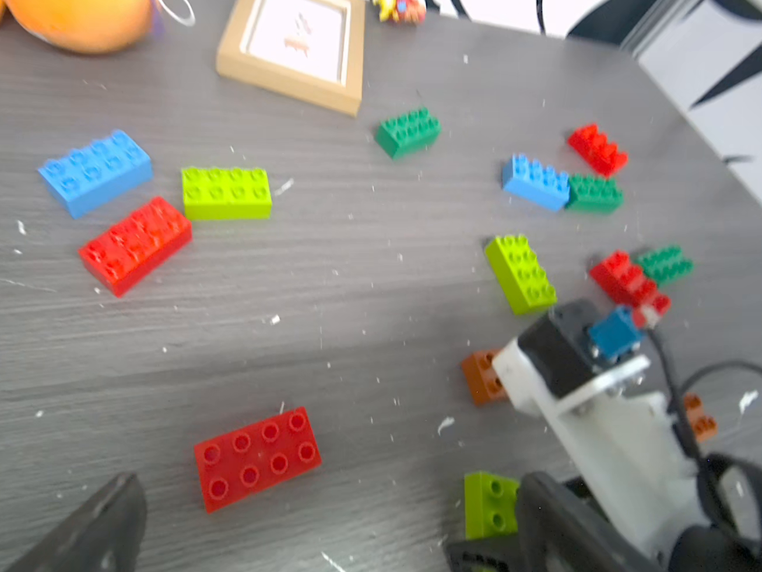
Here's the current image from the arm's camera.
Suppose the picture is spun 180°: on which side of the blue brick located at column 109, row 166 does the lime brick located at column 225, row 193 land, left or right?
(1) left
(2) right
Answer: (1)
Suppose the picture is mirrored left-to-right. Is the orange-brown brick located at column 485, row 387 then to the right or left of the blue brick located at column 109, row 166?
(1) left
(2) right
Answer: (1)
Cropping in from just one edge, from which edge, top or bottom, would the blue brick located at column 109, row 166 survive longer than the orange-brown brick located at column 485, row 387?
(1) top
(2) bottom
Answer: (2)
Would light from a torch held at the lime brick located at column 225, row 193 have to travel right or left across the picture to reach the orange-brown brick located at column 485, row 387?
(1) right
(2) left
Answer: (1)
